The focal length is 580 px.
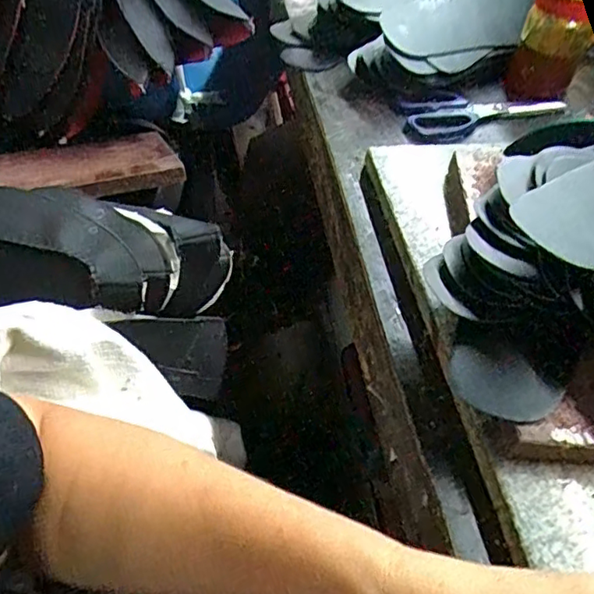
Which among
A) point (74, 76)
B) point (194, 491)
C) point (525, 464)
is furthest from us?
point (74, 76)

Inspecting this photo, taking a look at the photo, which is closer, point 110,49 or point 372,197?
point 372,197

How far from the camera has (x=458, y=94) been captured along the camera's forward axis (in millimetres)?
619

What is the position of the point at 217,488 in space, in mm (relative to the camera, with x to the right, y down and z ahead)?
(-36, 85, 257)

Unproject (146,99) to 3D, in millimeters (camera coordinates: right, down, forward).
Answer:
(-221, -289, 845)

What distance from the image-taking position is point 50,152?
0.806 metres

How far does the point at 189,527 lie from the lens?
0.246 meters

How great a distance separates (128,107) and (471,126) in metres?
0.503

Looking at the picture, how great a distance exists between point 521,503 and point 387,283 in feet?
0.626

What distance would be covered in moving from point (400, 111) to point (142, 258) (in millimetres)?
306

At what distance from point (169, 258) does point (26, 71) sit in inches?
18.45

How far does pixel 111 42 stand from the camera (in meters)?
0.705

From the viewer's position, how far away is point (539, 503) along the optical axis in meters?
0.319

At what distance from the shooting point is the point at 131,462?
27.0cm

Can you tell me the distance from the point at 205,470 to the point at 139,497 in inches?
1.22

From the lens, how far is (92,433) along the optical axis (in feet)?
0.945

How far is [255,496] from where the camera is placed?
254 millimetres

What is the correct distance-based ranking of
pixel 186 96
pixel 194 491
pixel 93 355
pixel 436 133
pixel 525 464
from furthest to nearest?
pixel 186 96 > pixel 436 133 > pixel 93 355 > pixel 525 464 > pixel 194 491

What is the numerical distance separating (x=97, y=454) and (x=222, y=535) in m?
0.077

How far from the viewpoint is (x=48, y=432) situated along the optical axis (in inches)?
11.25

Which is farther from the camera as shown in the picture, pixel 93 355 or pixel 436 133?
pixel 436 133

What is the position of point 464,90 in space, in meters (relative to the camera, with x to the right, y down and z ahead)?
(0.180, -0.222, 0.621)

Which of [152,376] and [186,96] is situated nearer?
[152,376]
